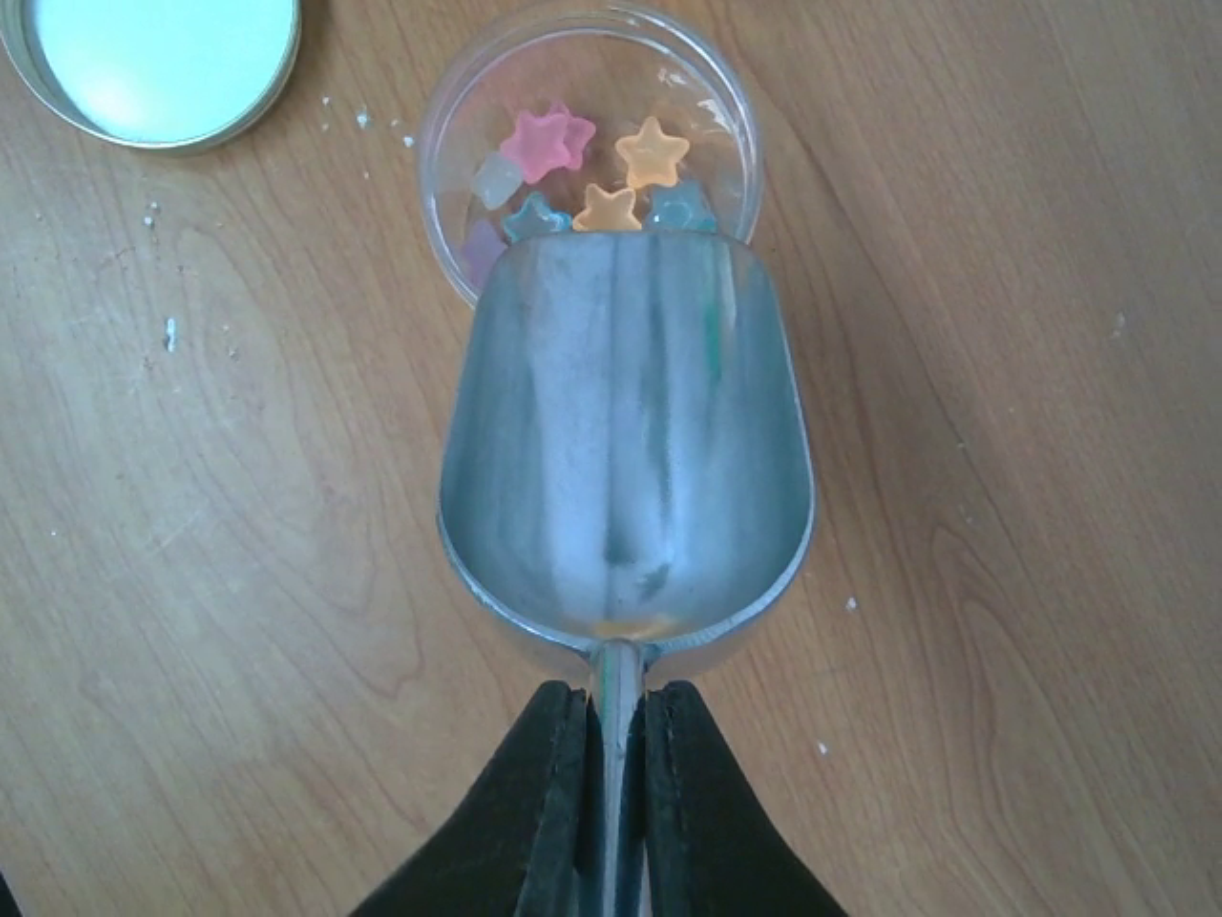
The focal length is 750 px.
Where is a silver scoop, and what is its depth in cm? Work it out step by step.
Pixel: (625, 514)
Opposite edges: (461, 575), (793, 575)
Size in pixels = 793 − 461 = 332 px
True size ≈ 4.6 cm
Depth = focal length × true size / size in pixels = 750 × 4.6 / 332 = 10.4 cm
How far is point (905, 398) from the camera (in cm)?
24.3
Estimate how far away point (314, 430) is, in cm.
23.3
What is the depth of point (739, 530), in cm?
10.5
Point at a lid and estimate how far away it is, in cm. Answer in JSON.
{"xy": [155, 75], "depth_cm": 22.5}
